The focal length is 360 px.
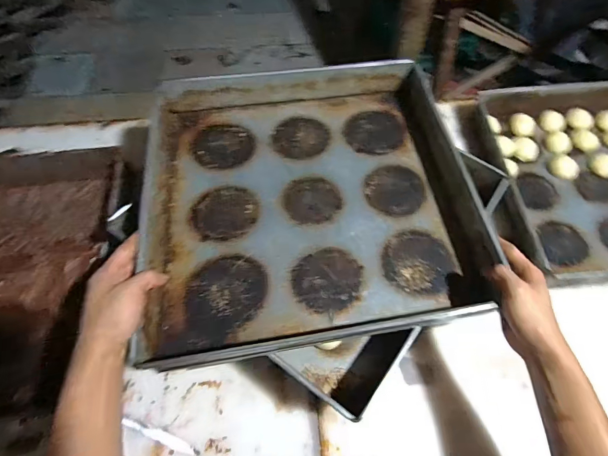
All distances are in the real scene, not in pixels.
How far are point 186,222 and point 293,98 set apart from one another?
26.0cm

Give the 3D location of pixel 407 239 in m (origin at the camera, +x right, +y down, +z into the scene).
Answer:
(0.139, 0.015, 0.475)

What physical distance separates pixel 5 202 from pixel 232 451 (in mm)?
585

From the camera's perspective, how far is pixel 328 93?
0.59 meters

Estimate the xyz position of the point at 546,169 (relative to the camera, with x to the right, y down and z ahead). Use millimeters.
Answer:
(481, -116, 673)

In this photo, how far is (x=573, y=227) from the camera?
61.0cm

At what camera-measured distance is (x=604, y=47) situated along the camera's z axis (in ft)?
3.75

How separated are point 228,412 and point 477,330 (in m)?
0.38

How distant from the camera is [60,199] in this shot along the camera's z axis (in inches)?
27.77

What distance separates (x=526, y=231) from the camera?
1.854 ft

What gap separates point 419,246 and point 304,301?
16.6cm

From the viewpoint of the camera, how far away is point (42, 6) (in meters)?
2.23

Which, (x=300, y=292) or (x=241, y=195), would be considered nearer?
(x=300, y=292)

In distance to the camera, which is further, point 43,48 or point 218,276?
point 43,48

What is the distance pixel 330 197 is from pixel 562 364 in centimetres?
33.2

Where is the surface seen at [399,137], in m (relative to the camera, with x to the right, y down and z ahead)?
(0.153, -0.143, 0.562)

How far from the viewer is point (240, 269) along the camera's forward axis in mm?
465

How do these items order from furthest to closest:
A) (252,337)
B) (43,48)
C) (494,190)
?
1. (43,48)
2. (494,190)
3. (252,337)

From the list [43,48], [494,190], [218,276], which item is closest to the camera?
[218,276]

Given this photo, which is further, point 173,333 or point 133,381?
point 133,381

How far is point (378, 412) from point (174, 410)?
0.923 feet

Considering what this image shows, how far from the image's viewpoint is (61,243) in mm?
592

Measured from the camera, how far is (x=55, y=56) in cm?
224.8
